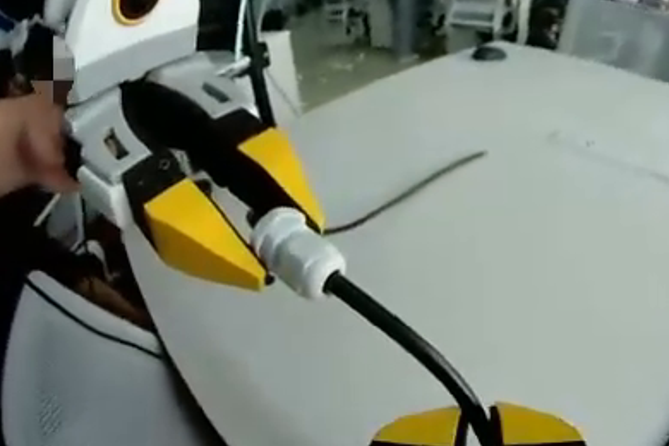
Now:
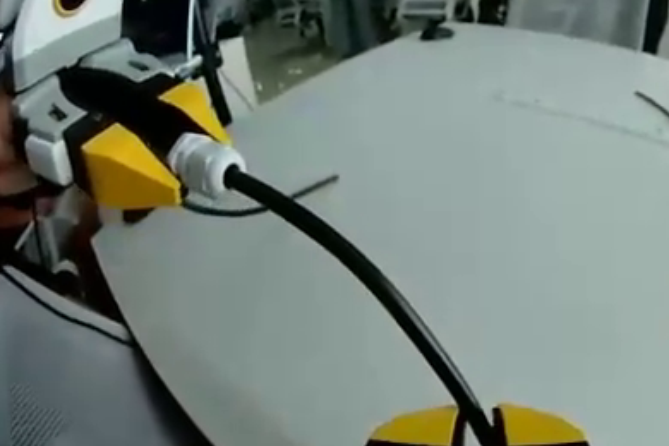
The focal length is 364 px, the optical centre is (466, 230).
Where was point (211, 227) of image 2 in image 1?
hidden
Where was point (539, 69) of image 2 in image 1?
[589, 104]
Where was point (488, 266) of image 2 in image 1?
[531, 321]
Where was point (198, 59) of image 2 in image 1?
[246, 60]
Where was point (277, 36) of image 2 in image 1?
[322, 30]
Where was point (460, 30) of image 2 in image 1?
[512, 52]
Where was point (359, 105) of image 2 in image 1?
[408, 126]
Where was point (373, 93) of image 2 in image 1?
[423, 114]
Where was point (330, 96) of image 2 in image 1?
[379, 112]
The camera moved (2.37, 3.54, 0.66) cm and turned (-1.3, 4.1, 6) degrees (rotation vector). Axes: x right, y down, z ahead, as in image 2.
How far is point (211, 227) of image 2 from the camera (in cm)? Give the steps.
Same point in image 1: hidden, so can't triangulate
Depth ≈ 34.5 cm
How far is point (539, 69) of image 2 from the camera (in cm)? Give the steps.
Same point in image 1: (589, 104)
Lens distortion: too large to triangulate
Depth ≈ 69.0 cm
